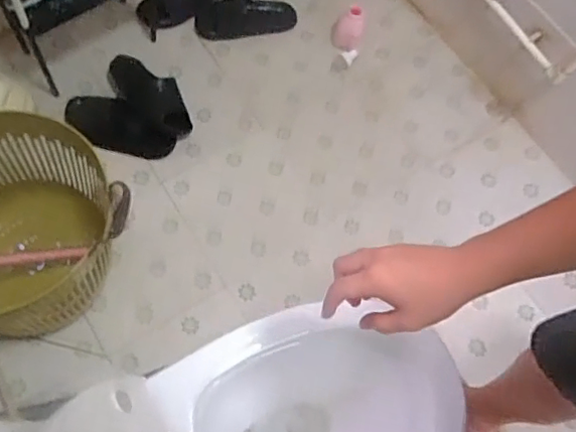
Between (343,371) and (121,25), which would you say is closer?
(343,371)

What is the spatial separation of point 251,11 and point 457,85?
571 millimetres

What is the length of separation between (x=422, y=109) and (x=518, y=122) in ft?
0.77

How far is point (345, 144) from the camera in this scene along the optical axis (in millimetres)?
1405

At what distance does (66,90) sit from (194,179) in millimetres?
381

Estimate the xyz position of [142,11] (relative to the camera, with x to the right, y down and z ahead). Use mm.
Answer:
(-378, -532, 1424)

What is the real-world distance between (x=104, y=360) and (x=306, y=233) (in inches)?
20.95

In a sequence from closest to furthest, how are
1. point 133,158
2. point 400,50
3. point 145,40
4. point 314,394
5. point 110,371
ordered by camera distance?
point 314,394 < point 110,371 < point 133,158 < point 145,40 < point 400,50

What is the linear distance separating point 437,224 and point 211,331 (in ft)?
1.97

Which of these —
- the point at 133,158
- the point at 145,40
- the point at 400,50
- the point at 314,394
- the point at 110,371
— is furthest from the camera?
the point at 400,50

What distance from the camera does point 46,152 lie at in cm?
107.5

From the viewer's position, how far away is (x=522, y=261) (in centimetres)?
50.8

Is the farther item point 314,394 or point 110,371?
point 110,371

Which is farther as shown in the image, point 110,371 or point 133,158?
point 133,158

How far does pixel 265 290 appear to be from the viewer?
49.94 inches

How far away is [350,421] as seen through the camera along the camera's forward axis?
98.4cm

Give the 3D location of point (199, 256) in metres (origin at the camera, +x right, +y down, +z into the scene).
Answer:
(-0.199, 0.090, 1.259)

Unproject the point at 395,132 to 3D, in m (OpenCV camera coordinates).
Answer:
(0.265, -0.210, 1.441)

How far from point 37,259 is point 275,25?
2.837ft

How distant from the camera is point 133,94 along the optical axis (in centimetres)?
134.3

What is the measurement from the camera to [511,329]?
4.141 feet

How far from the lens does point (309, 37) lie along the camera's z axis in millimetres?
1550

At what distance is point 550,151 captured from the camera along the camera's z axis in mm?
1450
